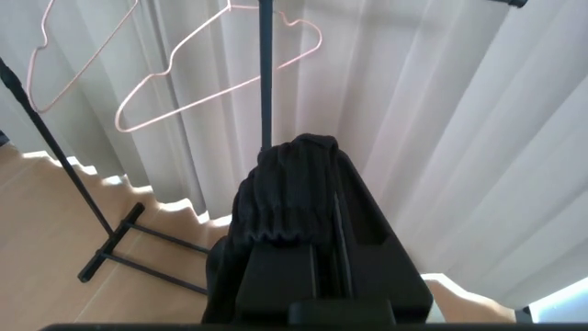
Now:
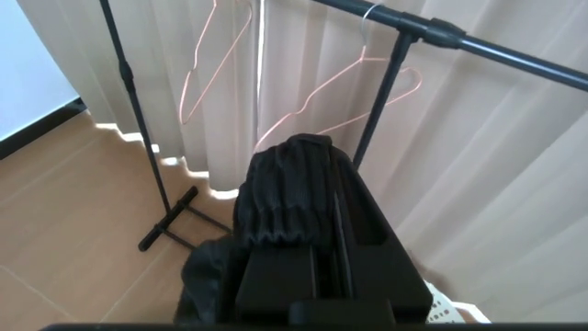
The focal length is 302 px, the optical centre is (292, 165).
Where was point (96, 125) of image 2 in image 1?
[23, 155]
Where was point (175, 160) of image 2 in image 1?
[117, 178]
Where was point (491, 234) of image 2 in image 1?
[439, 197]
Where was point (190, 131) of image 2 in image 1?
[121, 143]
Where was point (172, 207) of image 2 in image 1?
[114, 229]
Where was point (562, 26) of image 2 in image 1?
out of view
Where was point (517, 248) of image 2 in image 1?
[466, 206]
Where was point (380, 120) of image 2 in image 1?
[301, 92]
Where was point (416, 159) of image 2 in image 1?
[348, 129]
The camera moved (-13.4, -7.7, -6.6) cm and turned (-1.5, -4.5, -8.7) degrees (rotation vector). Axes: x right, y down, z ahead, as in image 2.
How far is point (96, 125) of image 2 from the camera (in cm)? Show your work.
Same point in image 1: (23, 155)
Lens distortion: small
With the camera's turn undone = (23, 155) rotated by (1.5, 4.5, 8.7) degrees = (67, 112)
Disparity in x = 67 - 96 = -29 px
Pixels from centre = 67 - 292 = -225 px
Depth = (focal length * move right - pixels from centre * move ahead) / disparity = (302 * (-13.4) - (-225) * (-6.6)) / (-29) = (-4046.8 - 1485) / (-29) = -5531.8 / (-29) = 190.8 cm
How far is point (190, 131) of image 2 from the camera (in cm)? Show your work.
Same point in image 1: (121, 143)
Lens distortion: small
With the camera's turn undone = (121, 143) rotated by (1.5, 4.5, 8.7) degrees = (156, 113)
Disparity in x = 156 - 190 = -34 px
Pixels from centre = 156 - 292 = -136 px
Depth = (focal length * move right - pixels from centre * move ahead) / disparity = (302 * (-13.4) - (-136) * (-6.6)) / (-34) = (-4046.8 - 897.6) / (-34) = -4944.4 / (-34) = 145.4 cm
